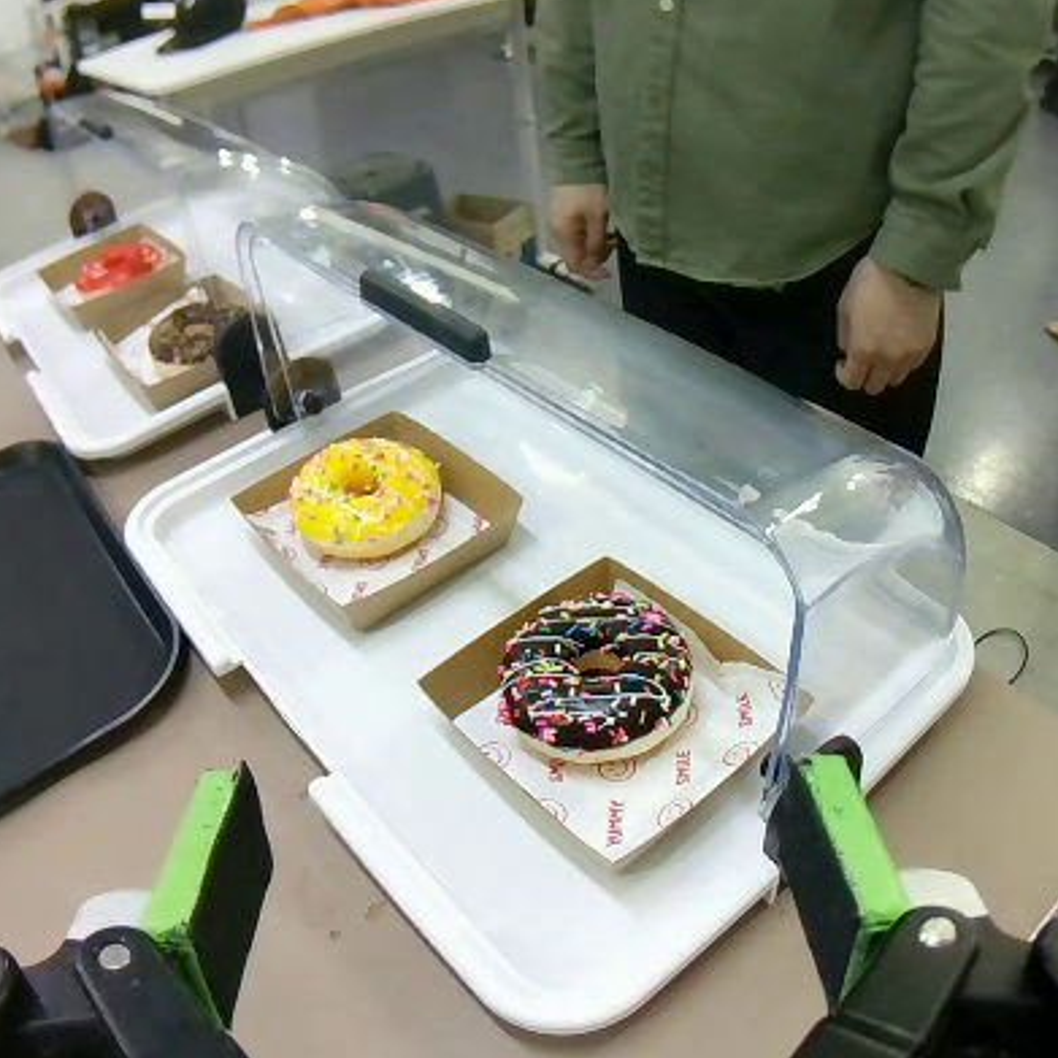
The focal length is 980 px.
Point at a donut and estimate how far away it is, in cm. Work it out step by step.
Position in the image: (599, 672)
Endpoints: (501, 677), (691, 677)
Size in pixels = 691 − 501 = 190 px
True size ≈ 9.0 cm
Distance = focal length × true size / size in pixels = 980 × 9.0 / 190 = 46.4 cm
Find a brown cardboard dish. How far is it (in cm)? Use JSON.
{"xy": [466, 483], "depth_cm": 60.4}
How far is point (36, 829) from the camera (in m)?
0.437
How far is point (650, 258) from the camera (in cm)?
87.8
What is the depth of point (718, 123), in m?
0.745
